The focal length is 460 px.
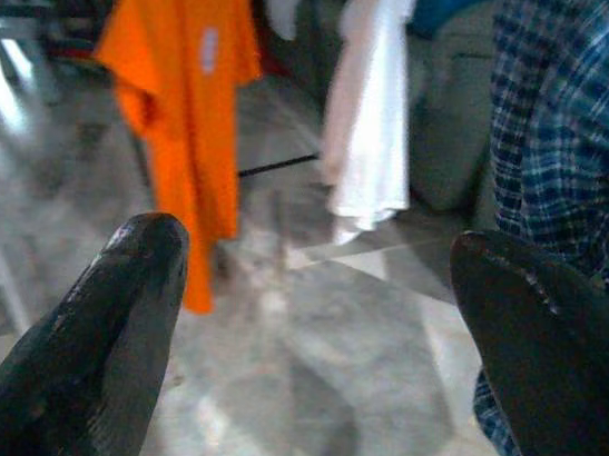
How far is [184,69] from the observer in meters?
0.66

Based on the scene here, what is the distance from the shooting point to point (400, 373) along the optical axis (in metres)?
0.93

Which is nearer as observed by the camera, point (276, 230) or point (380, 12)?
point (380, 12)

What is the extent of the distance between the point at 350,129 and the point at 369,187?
4.57 inches

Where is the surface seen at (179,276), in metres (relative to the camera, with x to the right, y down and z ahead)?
(-0.025, 0.010, 0.092)

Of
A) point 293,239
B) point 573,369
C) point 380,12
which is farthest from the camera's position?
point 293,239

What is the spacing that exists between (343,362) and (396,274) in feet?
0.90

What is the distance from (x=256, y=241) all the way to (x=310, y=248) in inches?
5.42

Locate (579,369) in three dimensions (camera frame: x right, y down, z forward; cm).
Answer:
(3.8, 2.0, 6.5)

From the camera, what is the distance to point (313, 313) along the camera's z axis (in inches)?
40.24

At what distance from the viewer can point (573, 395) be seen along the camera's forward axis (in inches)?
2.58

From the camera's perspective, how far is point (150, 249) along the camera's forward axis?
3.11 inches

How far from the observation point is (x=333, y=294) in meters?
1.06

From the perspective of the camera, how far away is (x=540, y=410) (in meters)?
0.07

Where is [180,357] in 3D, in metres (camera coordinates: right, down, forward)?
(-0.254, 0.266, 0.935)

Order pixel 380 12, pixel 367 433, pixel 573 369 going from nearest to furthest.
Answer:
pixel 573 369, pixel 380 12, pixel 367 433

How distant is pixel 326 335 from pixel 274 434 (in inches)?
8.99

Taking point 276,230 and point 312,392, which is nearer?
point 312,392

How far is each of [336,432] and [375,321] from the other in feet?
0.83

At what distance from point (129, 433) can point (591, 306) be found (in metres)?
0.07

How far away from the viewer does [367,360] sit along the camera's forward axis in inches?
37.23

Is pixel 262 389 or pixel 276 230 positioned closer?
pixel 262 389

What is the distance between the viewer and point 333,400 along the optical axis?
2.913 ft
